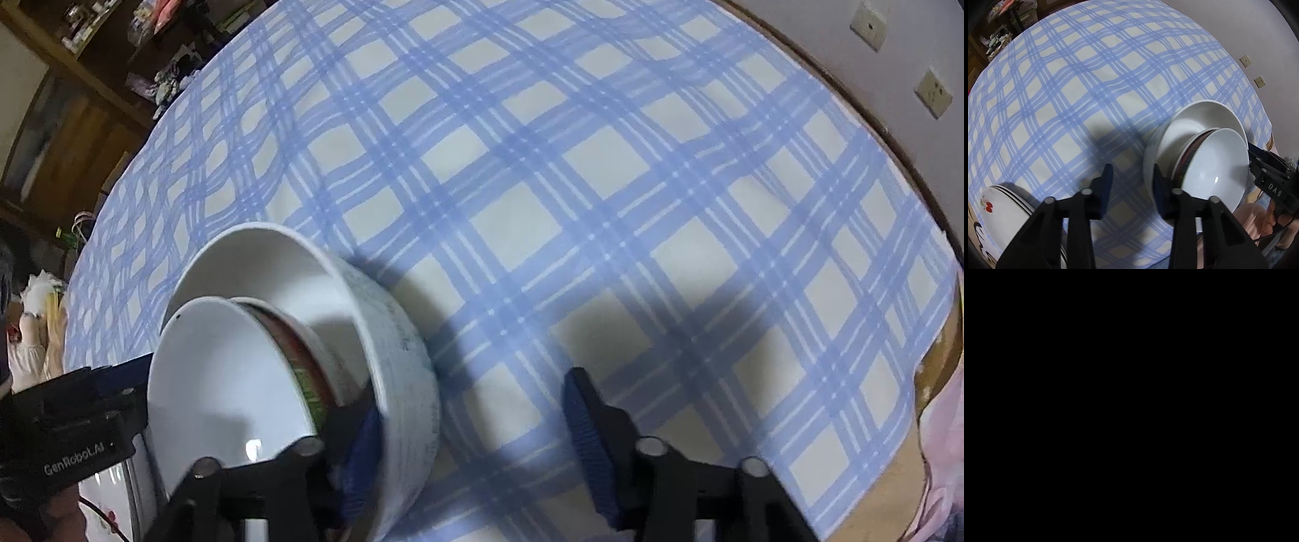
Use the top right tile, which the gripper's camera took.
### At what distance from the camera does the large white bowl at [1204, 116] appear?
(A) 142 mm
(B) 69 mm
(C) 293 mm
(A)

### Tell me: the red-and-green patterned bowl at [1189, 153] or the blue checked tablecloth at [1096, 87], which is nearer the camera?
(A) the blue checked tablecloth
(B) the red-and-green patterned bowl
(B)

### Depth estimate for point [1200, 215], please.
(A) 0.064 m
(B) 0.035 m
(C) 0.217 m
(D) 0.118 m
(A)

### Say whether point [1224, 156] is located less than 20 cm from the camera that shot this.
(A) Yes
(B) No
(A)

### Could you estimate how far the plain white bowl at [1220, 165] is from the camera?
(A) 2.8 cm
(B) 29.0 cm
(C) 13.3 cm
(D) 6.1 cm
(C)

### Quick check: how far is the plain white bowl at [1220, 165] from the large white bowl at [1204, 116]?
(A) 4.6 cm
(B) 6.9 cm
(B)

